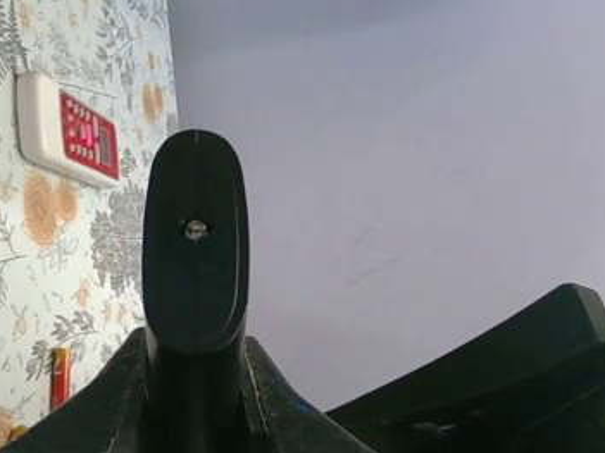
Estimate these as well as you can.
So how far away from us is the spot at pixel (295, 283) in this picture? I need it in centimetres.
81.0 centimetres
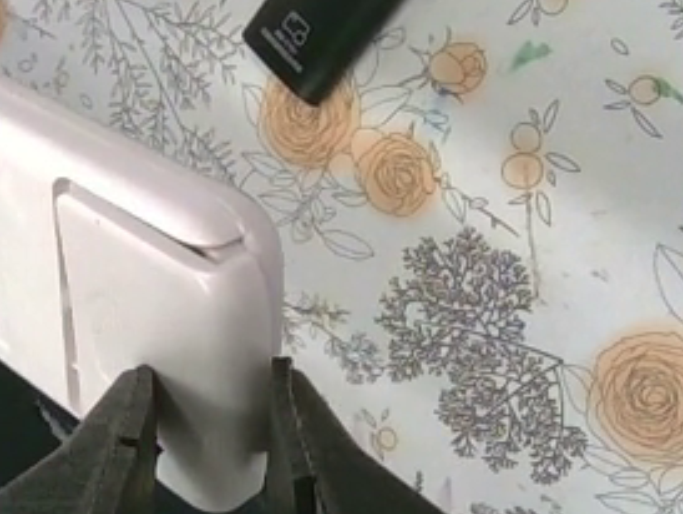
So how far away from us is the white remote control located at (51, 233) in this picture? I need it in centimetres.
14.6 centimetres
